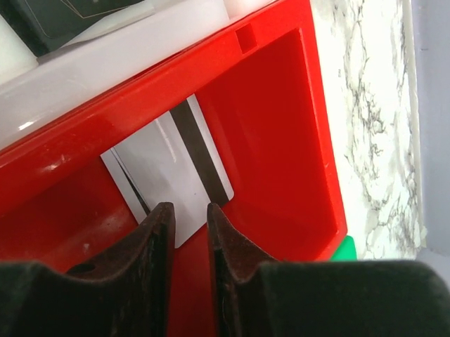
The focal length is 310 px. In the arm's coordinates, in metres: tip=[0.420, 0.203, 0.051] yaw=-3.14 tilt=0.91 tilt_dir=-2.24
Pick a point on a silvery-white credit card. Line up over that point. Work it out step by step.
Silvery-white credit card: pixel (164, 165)
Spot straight below the gripper: (162, 197)
Offset right in the picture ≈ 0.002 m
Offset up in the picture ≈ 0.018 m
Picture right, in the arm's axes = (cos(yaw), sin(yaw)) = (cos(-3.14), sin(-3.14)) = (-1.000, -0.002)
Picture up, in the arm's axes = (-sin(yaw), cos(yaw)) = (0.002, -1.000)
Move = offset right × picture right + offset up × picture up = 0.002 × (-1.000, -0.002) + 0.018 × (0.002, -1.000) = (-0.002, -0.018) m
New position = tip + move = (0.420, 0.203) + (-0.002, -0.018) = (0.418, 0.185) m
Length of the move = √((-0.002)² + (-0.018)²) = 0.018 m
Lined up to begin with (within 0.02 m)? 0.018 < 0.02, so yes
